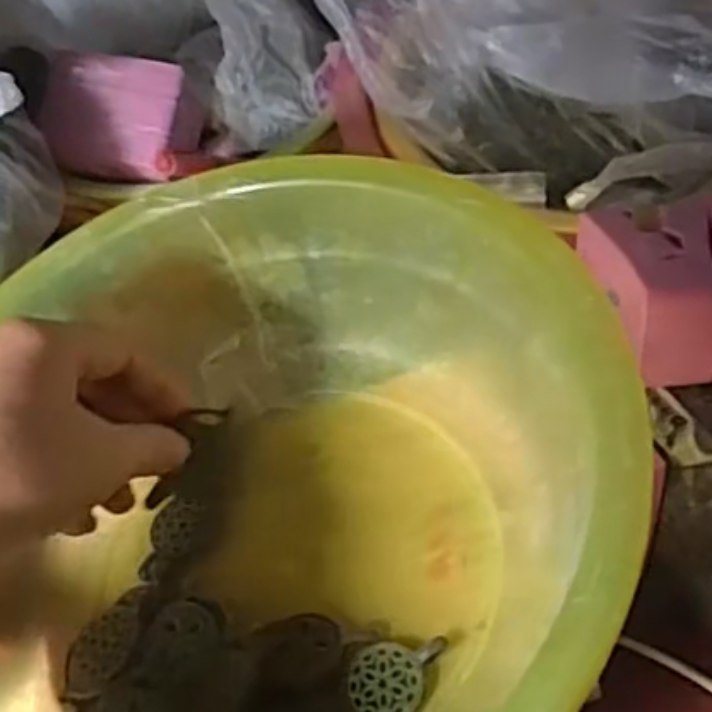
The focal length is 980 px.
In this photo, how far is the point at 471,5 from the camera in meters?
0.492

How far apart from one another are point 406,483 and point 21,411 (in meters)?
0.159

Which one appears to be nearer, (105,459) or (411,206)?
(105,459)

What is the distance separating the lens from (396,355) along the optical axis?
0.415 m

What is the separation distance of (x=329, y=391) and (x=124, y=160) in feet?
0.513

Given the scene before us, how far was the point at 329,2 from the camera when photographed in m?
0.482

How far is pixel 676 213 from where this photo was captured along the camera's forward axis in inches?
15.19

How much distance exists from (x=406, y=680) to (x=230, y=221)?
0.190 meters

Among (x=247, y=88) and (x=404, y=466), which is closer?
(x=404, y=466)

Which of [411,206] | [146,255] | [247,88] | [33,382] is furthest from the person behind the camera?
[247,88]

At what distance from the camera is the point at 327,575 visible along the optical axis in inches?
14.83

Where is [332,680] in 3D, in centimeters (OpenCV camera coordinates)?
(-0.8, 11.2, 33.5)

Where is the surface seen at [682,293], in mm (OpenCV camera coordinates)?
(115, -22, 347)

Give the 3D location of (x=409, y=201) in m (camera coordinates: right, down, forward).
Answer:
(0.020, -0.057, 0.362)

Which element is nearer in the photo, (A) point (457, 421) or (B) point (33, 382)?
(B) point (33, 382)

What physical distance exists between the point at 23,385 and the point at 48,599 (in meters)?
0.130

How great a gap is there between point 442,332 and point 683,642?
0.501ft

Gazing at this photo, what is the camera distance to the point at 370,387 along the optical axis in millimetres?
417

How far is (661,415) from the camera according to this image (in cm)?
36.5

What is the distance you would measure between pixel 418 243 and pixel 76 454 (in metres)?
0.148

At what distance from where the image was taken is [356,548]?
38.1 cm

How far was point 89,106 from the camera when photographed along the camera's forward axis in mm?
481

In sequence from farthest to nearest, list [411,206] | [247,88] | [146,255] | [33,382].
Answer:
[247,88] > [146,255] > [411,206] > [33,382]
